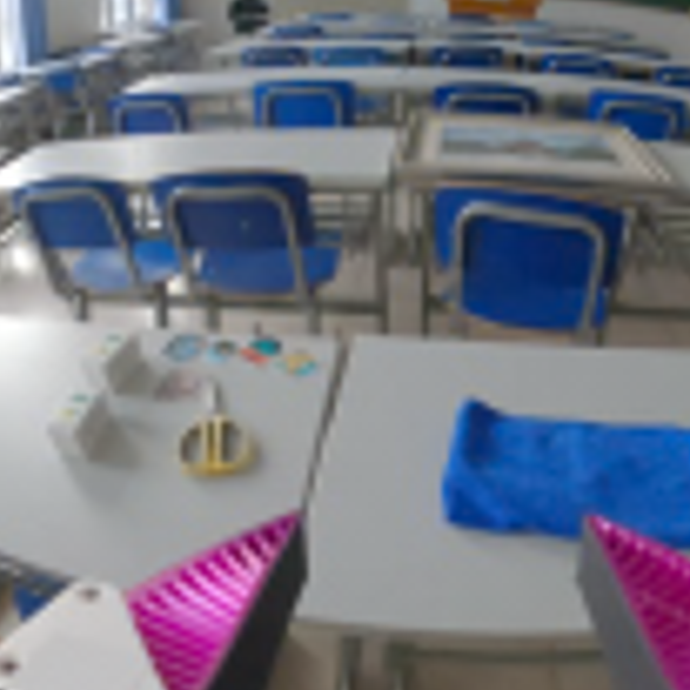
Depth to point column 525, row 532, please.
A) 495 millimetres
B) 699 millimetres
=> A)
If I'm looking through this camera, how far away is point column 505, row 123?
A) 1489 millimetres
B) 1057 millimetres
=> A)
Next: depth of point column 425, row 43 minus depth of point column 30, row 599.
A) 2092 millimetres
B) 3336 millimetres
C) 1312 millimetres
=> A)
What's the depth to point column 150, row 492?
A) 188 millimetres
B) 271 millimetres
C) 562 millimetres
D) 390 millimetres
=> C)
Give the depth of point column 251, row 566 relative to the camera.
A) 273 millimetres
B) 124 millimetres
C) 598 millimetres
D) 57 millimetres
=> B)
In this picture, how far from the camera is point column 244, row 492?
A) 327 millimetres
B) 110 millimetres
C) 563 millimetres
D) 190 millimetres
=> C)
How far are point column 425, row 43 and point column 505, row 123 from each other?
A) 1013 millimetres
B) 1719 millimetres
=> B)
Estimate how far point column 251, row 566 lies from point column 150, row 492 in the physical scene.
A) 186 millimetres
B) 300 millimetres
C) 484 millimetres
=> C)
